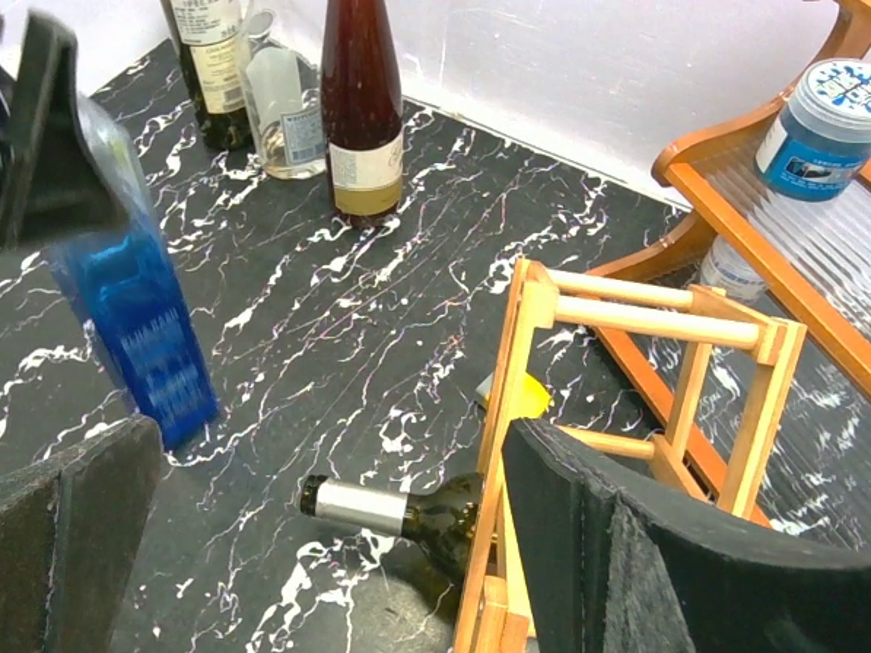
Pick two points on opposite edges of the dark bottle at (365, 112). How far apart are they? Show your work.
Physical size ~ 6.8 cm
Opposite edges: (323, 114), (402, 112)
Size in pixels = sqrt((402 - 323)**2 + (114 - 112)**2) = 79 px
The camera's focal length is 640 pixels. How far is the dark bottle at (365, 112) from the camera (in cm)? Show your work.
Depth = focal length * physical size / size in pixels = 640 * 6.8 / 79 = 55.1 cm
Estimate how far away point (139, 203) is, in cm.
35.6
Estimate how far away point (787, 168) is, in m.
0.436
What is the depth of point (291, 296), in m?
0.610
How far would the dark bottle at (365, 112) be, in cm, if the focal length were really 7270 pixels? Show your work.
Depth = focal length * physical size / size in pixels = 7270 * 6.8 / 79 = 625.8 cm
